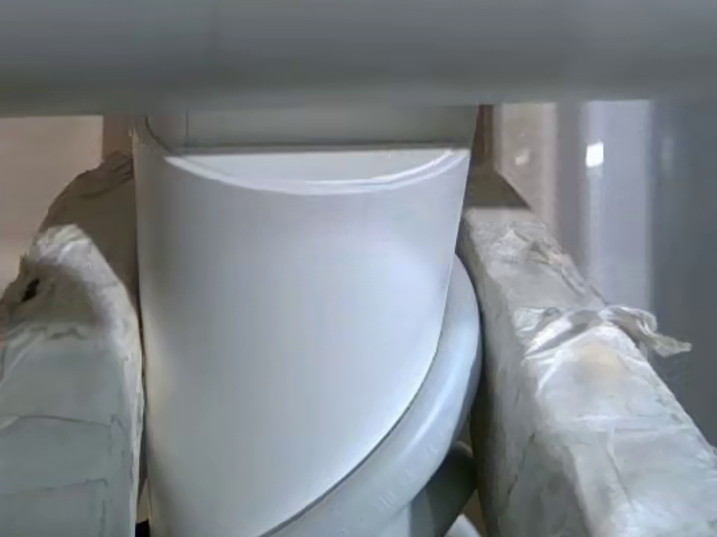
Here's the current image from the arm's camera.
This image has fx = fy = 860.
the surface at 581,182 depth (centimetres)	53.8
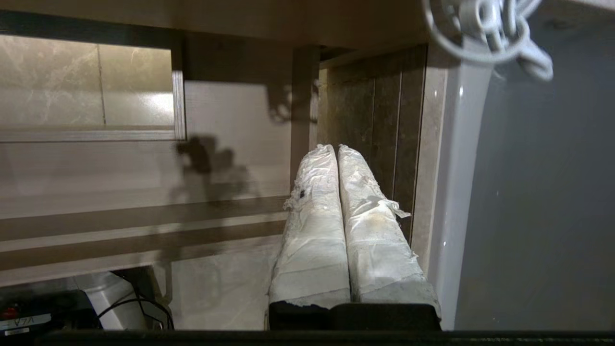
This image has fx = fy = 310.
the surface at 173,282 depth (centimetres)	96.6
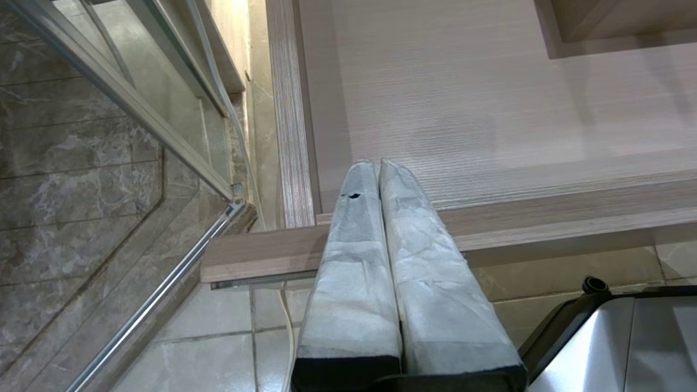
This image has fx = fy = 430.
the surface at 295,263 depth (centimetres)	14.7
